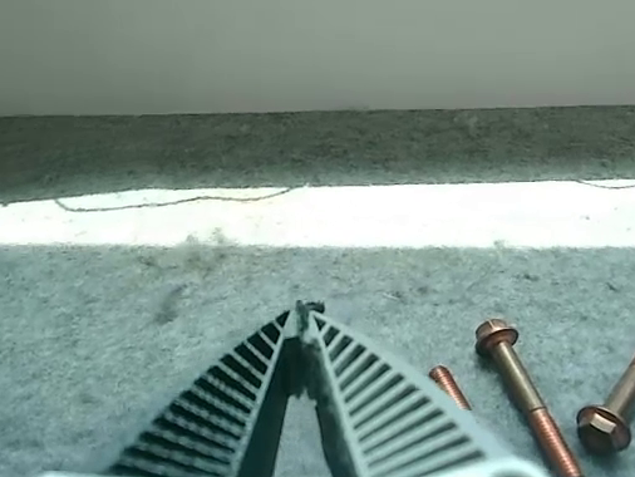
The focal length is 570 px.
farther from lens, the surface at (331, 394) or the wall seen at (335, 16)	The wall seen at (335, 16).
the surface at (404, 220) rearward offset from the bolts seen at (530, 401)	4.5 inches.
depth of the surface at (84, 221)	14.0 inches.
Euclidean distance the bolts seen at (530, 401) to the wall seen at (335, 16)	12.1 inches.
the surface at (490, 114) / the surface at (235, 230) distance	9.4 inches.
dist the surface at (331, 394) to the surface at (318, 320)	0.9 inches.
